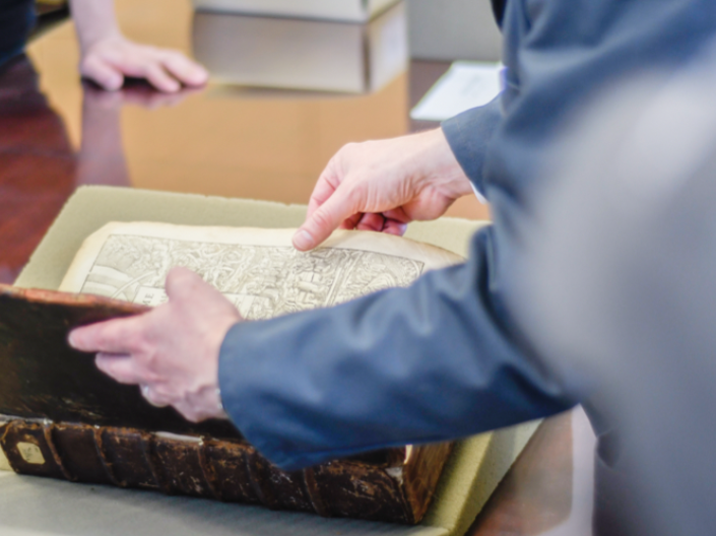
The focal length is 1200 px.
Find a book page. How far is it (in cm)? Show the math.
Position in the image: (246, 265)
Opposite edges: (72, 262), (459, 262)
Apparent size = 459 - 72 = 387 px
Physical size ≈ 34.1 cm
Depth = focal length * physical size / apparent size = 1200 * 34.1 / 387 = 105.7 cm
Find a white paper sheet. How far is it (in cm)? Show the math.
Position in the image: (460, 90)
Opposite edges: (411, 117), (503, 67)
Apparent size = sqrt((503 - 411)^2 + (117 - 67)^2) = 105 px
Physical size ≈ 14.4 cm
Depth = focal length * physical size / apparent size = 1200 * 14.4 / 105 = 164.6 cm
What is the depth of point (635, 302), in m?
0.757
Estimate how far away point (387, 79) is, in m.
1.734
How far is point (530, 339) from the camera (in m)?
0.769
